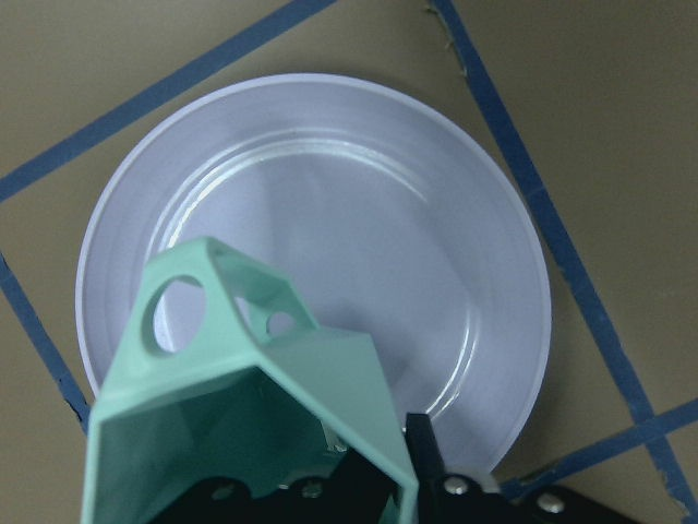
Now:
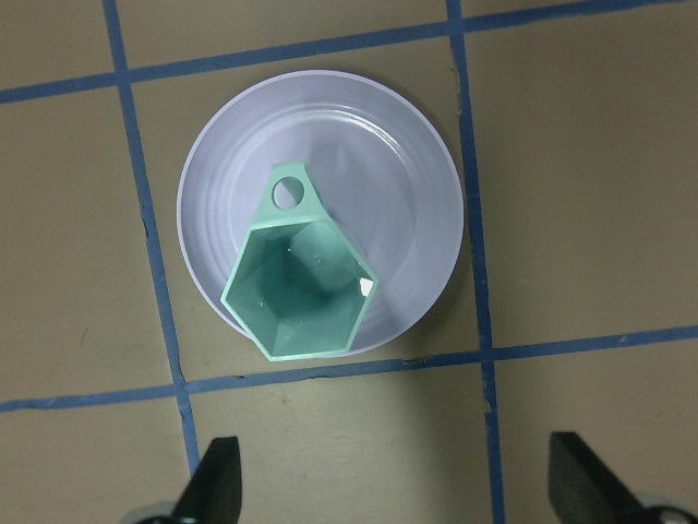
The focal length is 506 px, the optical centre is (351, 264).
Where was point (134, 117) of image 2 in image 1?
[3, 261]
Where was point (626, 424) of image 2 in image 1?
out of view
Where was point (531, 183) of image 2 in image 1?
[622, 137]
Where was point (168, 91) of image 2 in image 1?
[34, 207]
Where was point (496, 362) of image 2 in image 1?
[670, 436]
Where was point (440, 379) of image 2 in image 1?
[587, 490]
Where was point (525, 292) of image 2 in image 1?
[676, 309]
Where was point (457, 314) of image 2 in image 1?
[578, 382]
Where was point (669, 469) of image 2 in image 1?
out of view
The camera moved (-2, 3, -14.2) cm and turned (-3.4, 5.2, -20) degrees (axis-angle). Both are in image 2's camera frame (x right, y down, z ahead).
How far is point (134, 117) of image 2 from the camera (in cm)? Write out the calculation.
Match in image 1: (3, 261)
Lens distortion: small
Corrected for the turn = (3, 261) rotated by (3.4, -5.2, 20) degrees = (-42, 93)
Shift in x = -42 - 134 = -176 px
Pixels from centre = -42 - 351 = -393 px
Depth = (focal length * move right - pixels from centre * move ahead) / shift = (506 * (-2) - (-393) * (-14.2)) / (-176) = (-1012 - 5580.6) / (-176) = -6592.6 / (-176) = 37.5 cm
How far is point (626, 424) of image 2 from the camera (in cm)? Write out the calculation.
Match in image 1: out of view, so can't triangulate
Depth ≈ 39.3 cm
